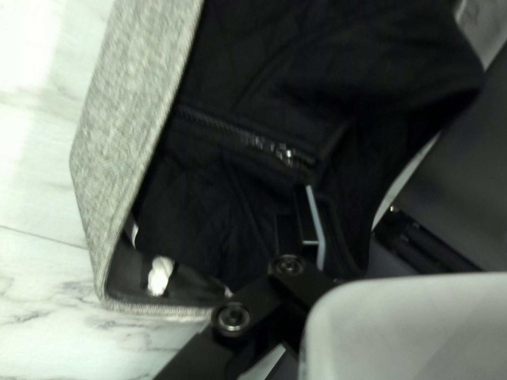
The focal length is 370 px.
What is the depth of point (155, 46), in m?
0.210
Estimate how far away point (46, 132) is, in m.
0.307
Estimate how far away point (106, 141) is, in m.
0.238
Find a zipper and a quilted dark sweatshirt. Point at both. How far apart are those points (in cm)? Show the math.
Zipper: at (291, 156), depth: about 22.7 cm
Quilted dark sweatshirt: at (326, 83), depth: about 20.9 cm
Gap across the image: about 4.3 cm
Depth gap = 22.7 - 20.9 = 1.8 cm
Straight-line distance = sqrt(gap across the image^2 + depth gap^2) = sqrt(4.3^2 + 1.8^2) = 4.7 cm
